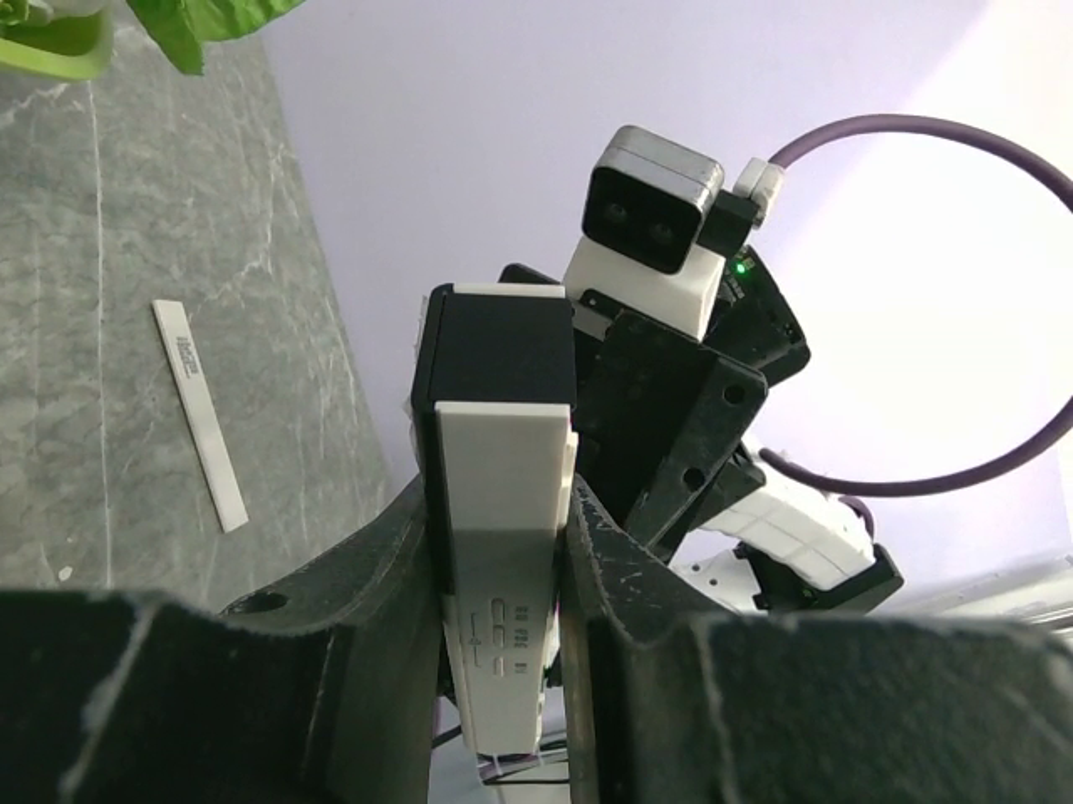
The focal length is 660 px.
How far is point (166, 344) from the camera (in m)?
0.40
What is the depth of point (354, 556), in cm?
9.3
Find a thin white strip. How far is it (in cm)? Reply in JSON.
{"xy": [173, 322], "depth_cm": 41.3}
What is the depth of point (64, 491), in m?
0.29
